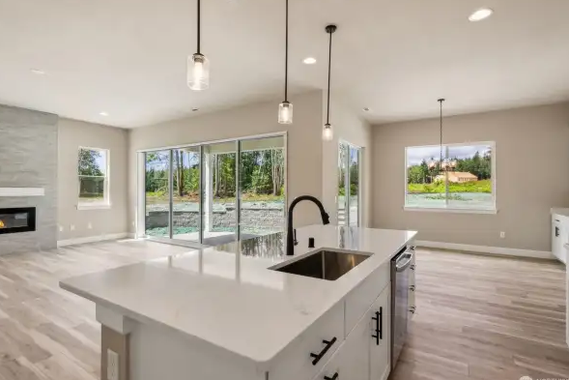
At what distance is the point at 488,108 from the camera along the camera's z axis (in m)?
5.78

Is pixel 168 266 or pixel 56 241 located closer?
pixel 168 266

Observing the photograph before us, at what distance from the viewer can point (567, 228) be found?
4662 millimetres

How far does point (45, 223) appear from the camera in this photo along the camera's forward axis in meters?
6.12

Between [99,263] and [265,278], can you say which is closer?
[265,278]

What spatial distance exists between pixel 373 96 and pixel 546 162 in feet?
11.5

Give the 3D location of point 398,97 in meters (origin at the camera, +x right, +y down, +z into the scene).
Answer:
(1.94, -1.58, 5.10)

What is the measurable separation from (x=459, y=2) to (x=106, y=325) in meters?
3.36

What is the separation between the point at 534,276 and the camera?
4394mm

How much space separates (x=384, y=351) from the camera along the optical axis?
1.77 m

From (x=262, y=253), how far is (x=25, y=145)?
258 inches

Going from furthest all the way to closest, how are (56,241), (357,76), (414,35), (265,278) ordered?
(56,241) > (357,76) > (414,35) > (265,278)

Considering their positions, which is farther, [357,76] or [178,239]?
[178,239]

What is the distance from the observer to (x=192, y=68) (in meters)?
1.71

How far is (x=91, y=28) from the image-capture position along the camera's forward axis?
2962mm

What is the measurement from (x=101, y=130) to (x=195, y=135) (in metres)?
2.74

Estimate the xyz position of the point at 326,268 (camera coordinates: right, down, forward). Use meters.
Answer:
(0.28, 0.53, 2.02)

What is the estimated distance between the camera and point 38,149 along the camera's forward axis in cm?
600

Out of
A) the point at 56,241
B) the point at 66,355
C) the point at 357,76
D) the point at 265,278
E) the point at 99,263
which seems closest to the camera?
the point at 265,278

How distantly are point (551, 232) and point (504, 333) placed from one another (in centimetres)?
397

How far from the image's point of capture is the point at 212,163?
254 inches

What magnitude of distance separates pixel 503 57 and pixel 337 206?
3.00m

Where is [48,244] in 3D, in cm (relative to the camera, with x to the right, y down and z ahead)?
(-495, 114, 615)
